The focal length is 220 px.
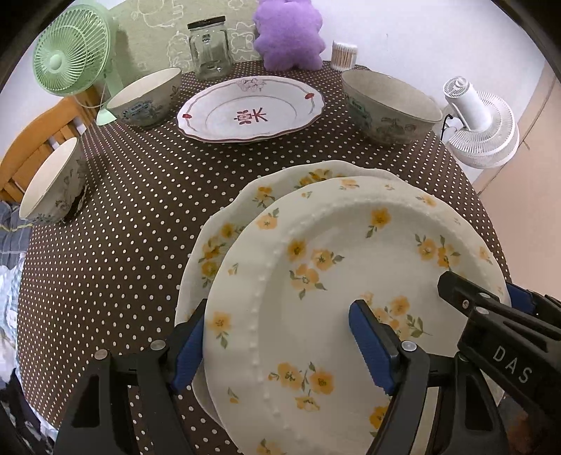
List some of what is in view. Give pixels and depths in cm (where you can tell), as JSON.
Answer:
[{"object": "wooden chair", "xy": [38, 139]}, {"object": "green desk fan", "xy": [71, 58]}, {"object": "worktop", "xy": [140, 209], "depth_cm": 18.0}, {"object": "purple plush toy", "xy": [288, 33]}, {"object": "glass jar", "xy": [209, 48]}]

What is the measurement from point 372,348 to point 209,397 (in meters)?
0.084

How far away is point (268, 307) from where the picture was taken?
0.337 ft

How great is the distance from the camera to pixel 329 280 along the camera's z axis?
0.126m

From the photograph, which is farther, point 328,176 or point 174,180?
point 174,180

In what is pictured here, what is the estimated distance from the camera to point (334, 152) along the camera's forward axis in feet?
0.693

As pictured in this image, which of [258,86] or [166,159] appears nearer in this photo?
[166,159]

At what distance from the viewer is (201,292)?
0.116m

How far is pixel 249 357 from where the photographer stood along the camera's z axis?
8.5 centimetres

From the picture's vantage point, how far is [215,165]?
201 mm

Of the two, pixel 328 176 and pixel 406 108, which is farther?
pixel 406 108

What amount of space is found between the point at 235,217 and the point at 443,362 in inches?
5.52

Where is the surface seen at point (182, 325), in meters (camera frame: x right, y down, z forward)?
(-0.045, 0.037, 0.085)

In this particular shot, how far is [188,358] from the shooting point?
0.073 metres

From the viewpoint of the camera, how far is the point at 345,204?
0.419ft

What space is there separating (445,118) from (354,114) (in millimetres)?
475

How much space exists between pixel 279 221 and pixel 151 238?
0.124 m

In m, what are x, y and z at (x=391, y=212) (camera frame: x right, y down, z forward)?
(0.073, -0.021, 0.131)
